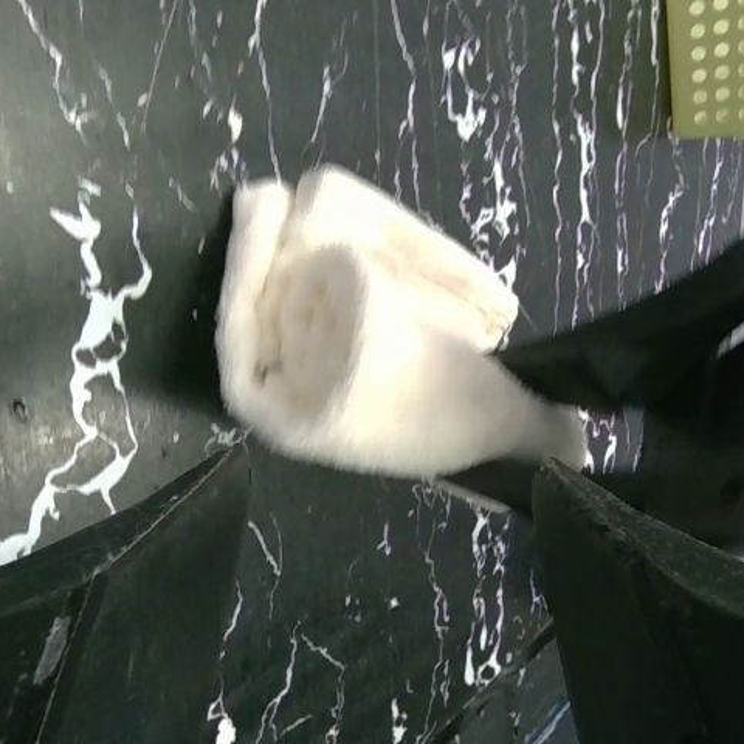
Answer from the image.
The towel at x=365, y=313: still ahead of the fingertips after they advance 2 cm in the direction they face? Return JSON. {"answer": true}
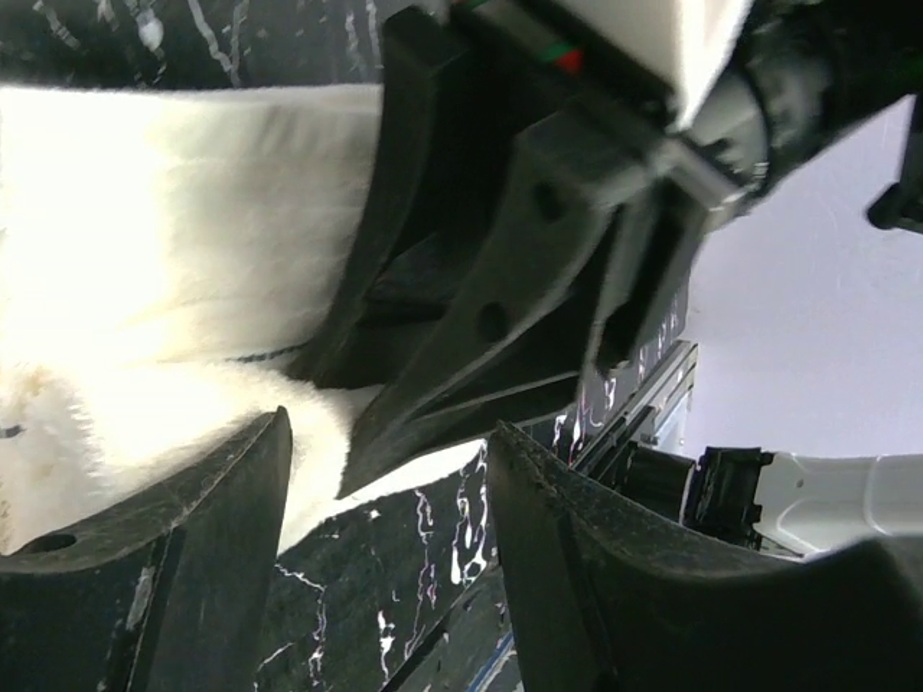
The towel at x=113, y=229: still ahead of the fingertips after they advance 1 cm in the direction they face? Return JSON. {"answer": true}
